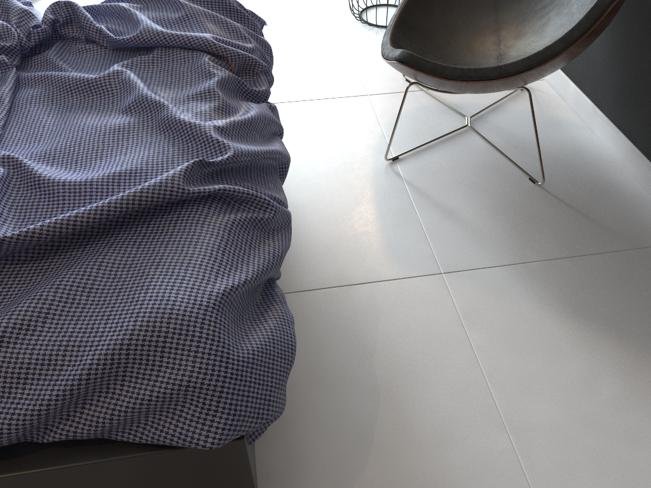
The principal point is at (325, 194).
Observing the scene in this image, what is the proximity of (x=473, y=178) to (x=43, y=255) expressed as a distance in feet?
4.90

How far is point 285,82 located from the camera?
264 cm

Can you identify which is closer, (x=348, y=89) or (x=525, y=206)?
(x=525, y=206)

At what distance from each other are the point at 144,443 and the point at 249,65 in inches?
42.3

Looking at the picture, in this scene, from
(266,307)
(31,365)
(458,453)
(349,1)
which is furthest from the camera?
(349,1)

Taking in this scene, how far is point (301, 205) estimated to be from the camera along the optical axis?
1992 mm

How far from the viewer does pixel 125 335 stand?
0.98 metres

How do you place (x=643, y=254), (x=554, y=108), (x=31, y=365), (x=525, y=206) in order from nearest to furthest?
(x=31, y=365), (x=643, y=254), (x=525, y=206), (x=554, y=108)

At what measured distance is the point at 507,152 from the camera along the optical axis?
2.22 meters

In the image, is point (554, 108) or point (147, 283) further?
point (554, 108)

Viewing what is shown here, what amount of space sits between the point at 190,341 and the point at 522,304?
106cm

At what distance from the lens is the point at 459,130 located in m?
2.34

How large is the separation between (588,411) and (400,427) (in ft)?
1.56

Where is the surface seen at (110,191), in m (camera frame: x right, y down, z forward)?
(-0.48, -0.01, 1.25)

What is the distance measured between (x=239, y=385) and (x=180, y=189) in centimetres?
41

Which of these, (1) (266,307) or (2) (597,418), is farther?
(2) (597,418)

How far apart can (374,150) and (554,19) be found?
2.76 feet

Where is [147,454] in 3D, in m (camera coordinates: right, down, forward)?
(-0.32, 0.46, 1.00)

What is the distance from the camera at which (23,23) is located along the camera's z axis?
1.71m

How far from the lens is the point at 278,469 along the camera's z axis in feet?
4.28

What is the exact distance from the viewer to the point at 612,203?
199cm

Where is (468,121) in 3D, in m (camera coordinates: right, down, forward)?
(0.60, -0.30, 2.37)

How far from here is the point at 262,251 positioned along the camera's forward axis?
4.00ft
